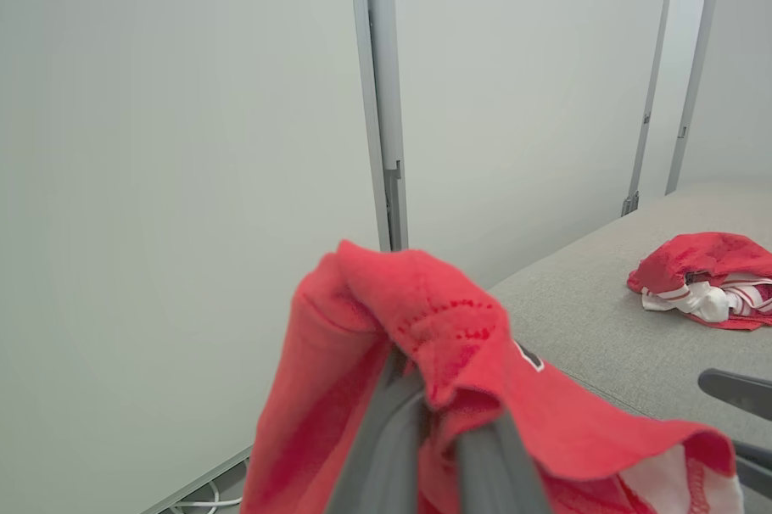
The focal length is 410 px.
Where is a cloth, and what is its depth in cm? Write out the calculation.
Position in the image: (712, 274)
Opposite edges: (711, 326), (735, 234)
Span in the image = √((735 − 711)² + (326 − 234)²) = 95 px
Actual span ≈ 11.9 cm
Distance = focal length × actual span ÷ span in the image = 410 × 11.9 ÷ 95 = 51.4 cm
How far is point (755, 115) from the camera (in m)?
1.131
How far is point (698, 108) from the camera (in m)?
1.234
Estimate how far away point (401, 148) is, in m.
0.755
